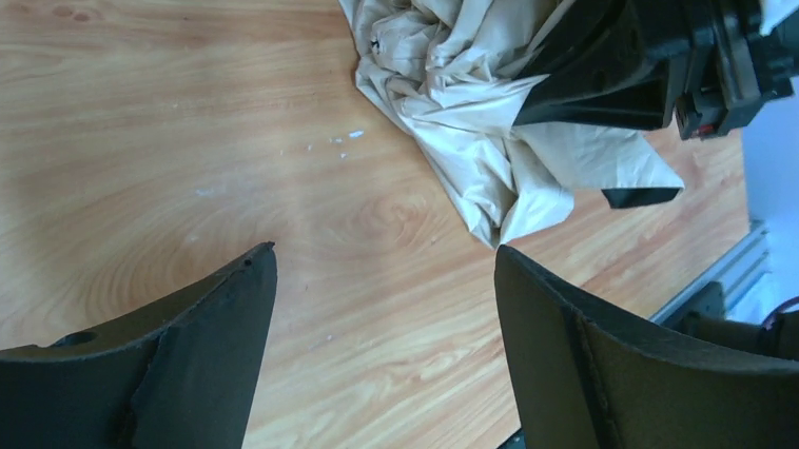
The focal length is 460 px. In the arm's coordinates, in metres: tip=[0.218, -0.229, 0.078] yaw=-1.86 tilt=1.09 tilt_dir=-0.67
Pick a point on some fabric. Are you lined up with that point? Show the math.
Fabric: at (450, 14)
Spot straight below the gripper: (292, 247)
Gap right in the picture ≈ 0.043 m
Gap up in the picture ≈ 0.100 m
Picture right, in the arm's axes = (cos(yaw), sin(yaw)) = (cos(-1.86), sin(-1.86)) = (-0.285, -0.958)
Picture up, in the arm's axes = (-sin(yaw), cos(yaw)) = (0.958, -0.285)
Move = gap right · picture right + gap up · picture up = 0.043 · (-0.285, -0.958) + 0.100 · (0.958, -0.285) = (0.084, -0.070) m
Goal = tip + move = (0.218, -0.229) + (0.084, -0.070) = (0.302, -0.299) m
Length of the move = √(0.084² + (-0.070)²) = 0.109 m
Lined up (within 0.02 m)? 0.109 ≥ 0.02, so no
